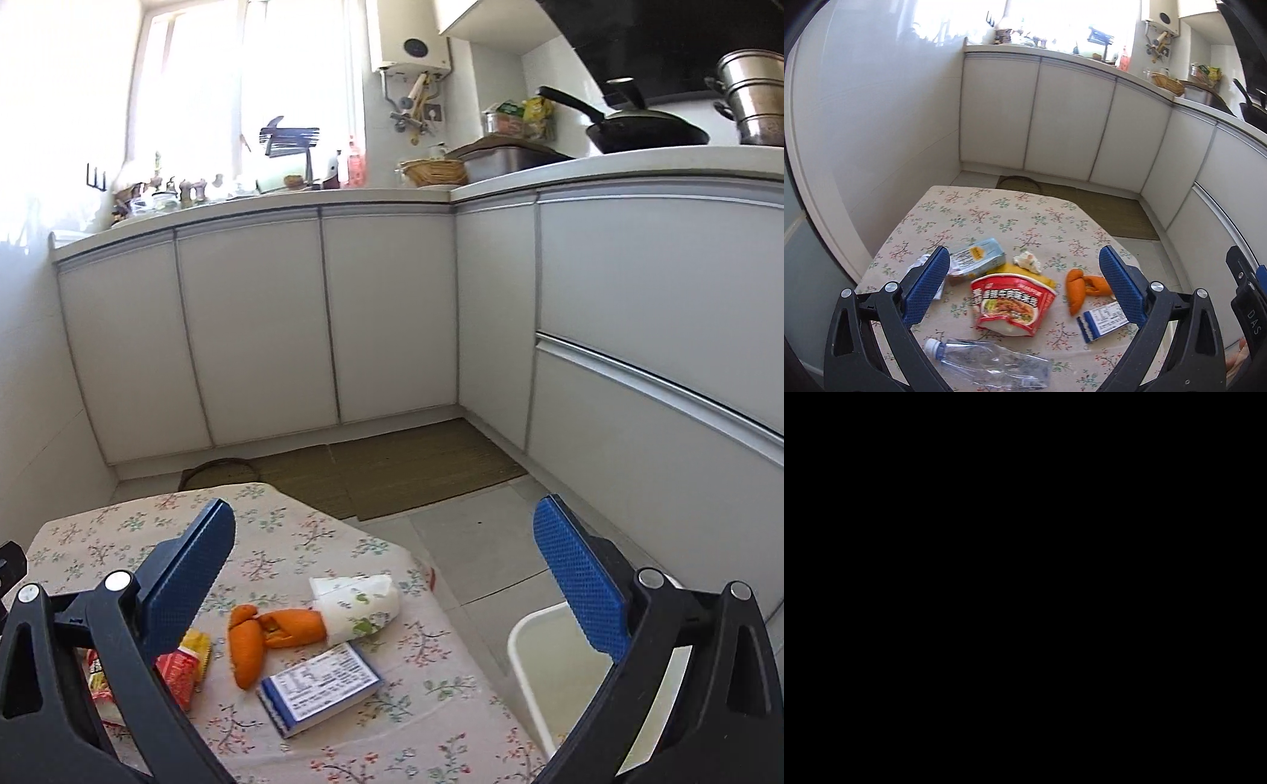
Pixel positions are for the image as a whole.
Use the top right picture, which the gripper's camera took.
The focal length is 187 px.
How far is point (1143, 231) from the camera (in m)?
0.899
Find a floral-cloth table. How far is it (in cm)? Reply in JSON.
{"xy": [996, 217], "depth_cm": 44.9}
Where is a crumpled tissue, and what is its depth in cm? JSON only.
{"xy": [1027, 261], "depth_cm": 34.4}
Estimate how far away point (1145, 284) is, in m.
0.068
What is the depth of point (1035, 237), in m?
0.421
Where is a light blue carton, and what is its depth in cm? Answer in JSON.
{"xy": [977, 261], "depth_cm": 32.1}
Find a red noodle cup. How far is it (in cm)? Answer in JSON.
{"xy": [1012, 303], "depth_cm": 23.7}
